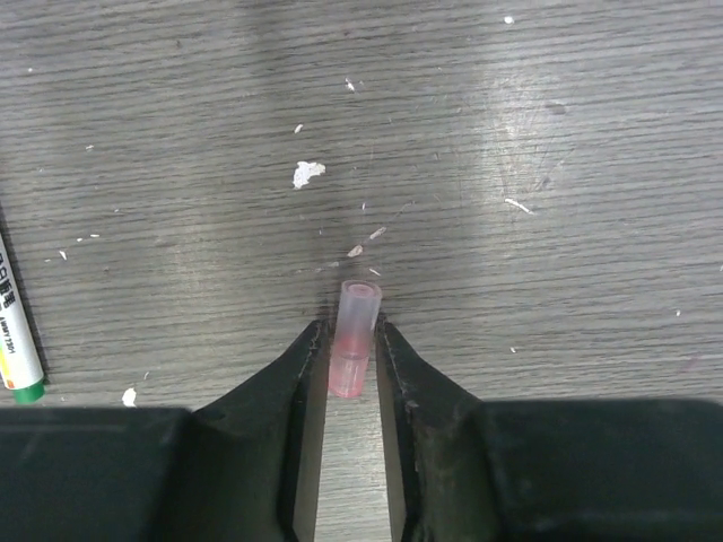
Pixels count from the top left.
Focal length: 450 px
camera to the spot at pixel x=50, y=372 distance pls
(in centimeters) No need to be exact. Don't use digits.

Sixteen centimetres.

Between the spot at pixel x=595, y=294 and the spot at pixel x=173, y=496, which is at greater depth?

The spot at pixel x=595, y=294.

What's the depth to the spot at pixel x=610, y=355? (in centimeters) No need to be exact. Don't use digits.

Sixteen centimetres.

Calculate the distance from the spot at pixel x=702, y=322 to the spot at pixel x=50, y=372. (in centimeters) No need to be exact. Don't use digits.

Twenty-three centimetres.

